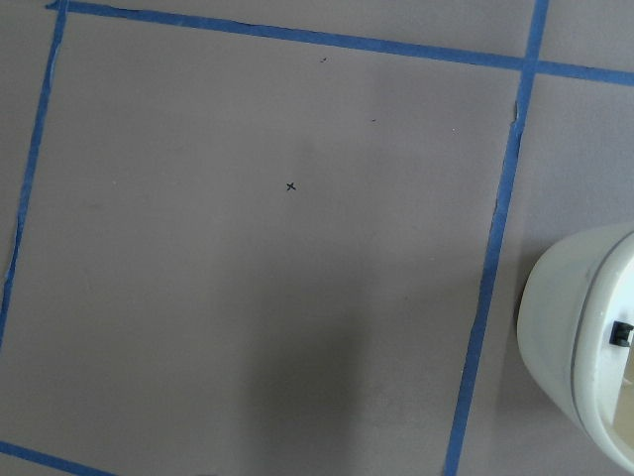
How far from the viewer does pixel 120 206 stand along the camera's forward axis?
1.304 feet

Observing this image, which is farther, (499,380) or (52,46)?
(52,46)

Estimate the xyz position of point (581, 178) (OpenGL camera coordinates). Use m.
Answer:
(0.199, 0.044, -0.347)

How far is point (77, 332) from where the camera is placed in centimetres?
40.1

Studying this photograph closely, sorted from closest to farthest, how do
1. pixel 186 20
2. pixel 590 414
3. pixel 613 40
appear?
pixel 590 414, pixel 613 40, pixel 186 20

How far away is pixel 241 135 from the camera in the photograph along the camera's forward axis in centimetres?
38.4

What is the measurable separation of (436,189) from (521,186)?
0.210 feet

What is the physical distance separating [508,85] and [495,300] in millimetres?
167

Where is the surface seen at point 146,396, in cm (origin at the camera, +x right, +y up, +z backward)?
(-14.7, -13.6, -39.1)

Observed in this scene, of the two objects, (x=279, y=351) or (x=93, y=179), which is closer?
(x=279, y=351)

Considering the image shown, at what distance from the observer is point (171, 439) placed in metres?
0.387

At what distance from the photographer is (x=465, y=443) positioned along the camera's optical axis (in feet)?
1.166

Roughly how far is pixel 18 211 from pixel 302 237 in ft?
0.855

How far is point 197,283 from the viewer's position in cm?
38.7

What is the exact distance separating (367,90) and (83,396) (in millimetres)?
356

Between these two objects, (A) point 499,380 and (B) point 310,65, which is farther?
(B) point 310,65

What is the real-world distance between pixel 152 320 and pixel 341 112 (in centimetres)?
23.7

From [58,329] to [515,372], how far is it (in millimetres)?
384

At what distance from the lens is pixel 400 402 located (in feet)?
1.189

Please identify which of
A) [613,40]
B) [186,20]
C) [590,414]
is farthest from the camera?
[186,20]

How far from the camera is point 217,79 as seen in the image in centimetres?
38.8

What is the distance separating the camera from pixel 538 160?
0.351 m

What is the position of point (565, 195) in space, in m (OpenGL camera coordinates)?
(0.188, 0.031, -0.348)
